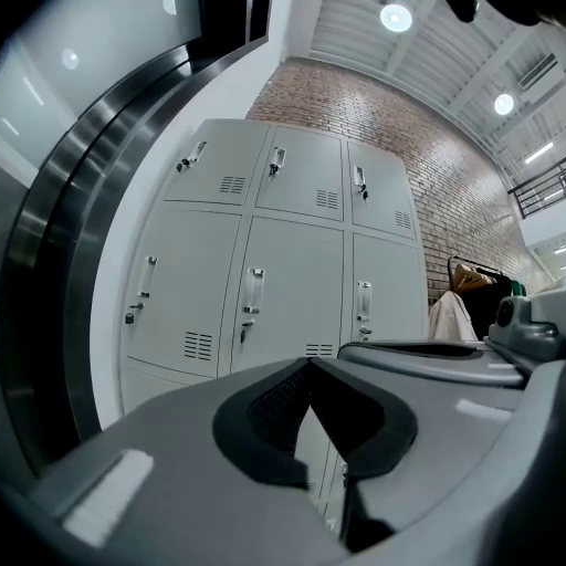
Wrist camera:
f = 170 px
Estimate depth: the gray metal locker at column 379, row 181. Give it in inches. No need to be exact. 21 inches or so.
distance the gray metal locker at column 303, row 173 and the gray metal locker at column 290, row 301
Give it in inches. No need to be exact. The distance is about 16 inches.
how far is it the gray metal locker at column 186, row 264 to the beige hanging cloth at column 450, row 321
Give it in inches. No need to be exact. It comes to 44 inches.
